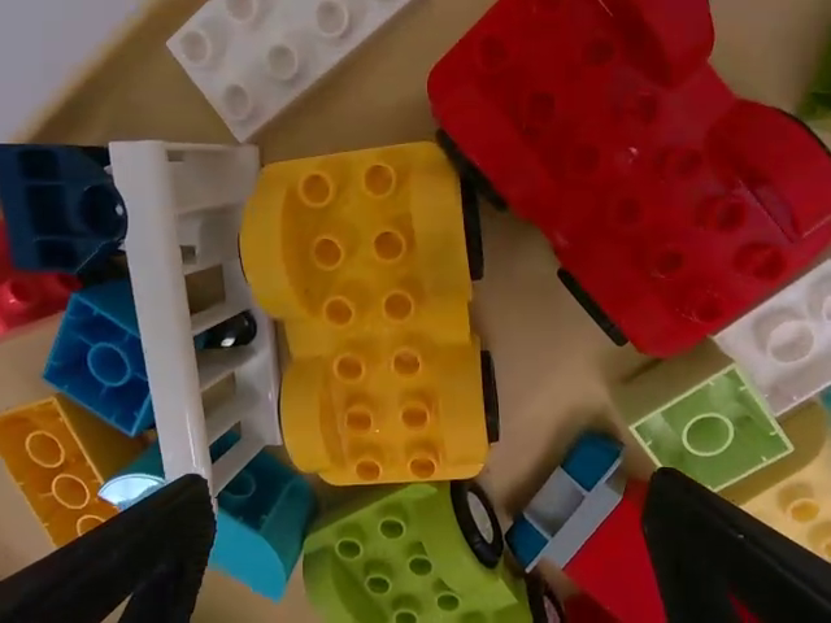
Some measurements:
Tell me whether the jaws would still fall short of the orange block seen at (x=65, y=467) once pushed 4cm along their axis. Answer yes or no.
yes
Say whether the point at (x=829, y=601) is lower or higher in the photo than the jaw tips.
The point at (x=829, y=601) is lower in the photo.
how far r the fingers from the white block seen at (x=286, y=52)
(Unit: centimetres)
I'd put it at 12.1cm.
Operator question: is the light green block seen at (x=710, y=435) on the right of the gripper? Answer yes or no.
yes
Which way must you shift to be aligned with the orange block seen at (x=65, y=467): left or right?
That's left.
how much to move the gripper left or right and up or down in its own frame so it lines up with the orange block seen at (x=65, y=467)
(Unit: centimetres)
You'd move 12.0cm to the left and 4.5cm down.
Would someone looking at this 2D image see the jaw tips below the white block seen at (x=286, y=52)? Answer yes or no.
Yes.
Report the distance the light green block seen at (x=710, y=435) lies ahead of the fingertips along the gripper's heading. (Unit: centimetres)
Approx. 3.9cm.
